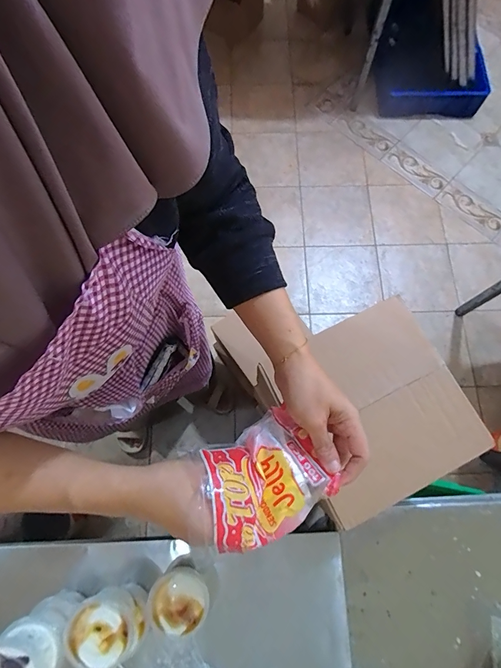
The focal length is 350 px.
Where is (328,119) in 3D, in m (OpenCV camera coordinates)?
(0.385, -1.059, 1.732)

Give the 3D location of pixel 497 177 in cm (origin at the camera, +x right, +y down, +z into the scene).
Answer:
(115.9, -73.4, 164.3)

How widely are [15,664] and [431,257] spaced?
5.426ft

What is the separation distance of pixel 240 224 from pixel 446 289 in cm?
138.2

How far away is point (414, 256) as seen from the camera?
148.6 centimetres

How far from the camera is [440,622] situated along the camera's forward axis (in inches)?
20.47

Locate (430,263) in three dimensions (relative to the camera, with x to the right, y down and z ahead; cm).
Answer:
(76.6, -30.1, 149.1)

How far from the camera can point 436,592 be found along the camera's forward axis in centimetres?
53.0

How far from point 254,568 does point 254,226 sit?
45.7cm

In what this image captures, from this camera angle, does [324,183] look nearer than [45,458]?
No

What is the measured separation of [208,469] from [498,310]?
1.536 m

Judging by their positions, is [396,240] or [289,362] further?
[396,240]

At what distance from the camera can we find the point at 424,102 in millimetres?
1813

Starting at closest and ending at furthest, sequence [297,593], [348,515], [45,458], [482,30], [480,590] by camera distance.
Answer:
[45,458] < [348,515] < [297,593] < [480,590] < [482,30]

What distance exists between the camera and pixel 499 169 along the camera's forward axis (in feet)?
5.426

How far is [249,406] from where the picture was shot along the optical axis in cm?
126.0

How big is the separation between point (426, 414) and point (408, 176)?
1.561 metres

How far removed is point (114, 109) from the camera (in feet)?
0.542

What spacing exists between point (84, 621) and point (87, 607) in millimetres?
14

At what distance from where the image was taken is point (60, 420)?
50.4cm

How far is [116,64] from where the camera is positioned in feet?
0.496

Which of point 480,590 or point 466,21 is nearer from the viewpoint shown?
point 480,590

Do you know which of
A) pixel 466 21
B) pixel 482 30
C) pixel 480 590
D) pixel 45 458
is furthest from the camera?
pixel 482 30
